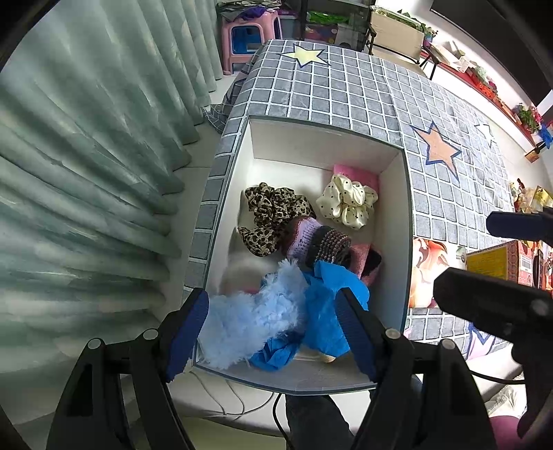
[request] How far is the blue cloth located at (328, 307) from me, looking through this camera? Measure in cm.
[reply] ~17.4 cm
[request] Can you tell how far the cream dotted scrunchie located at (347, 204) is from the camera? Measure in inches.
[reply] ~10.2 in
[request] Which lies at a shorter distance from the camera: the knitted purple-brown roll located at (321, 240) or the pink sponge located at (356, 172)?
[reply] the knitted purple-brown roll
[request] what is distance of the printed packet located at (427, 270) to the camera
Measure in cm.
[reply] ~21.2 cm
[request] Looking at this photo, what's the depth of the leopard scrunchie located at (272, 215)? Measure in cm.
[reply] ~25.5 cm
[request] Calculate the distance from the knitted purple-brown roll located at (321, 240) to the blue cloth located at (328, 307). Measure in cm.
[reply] ~7.5 cm
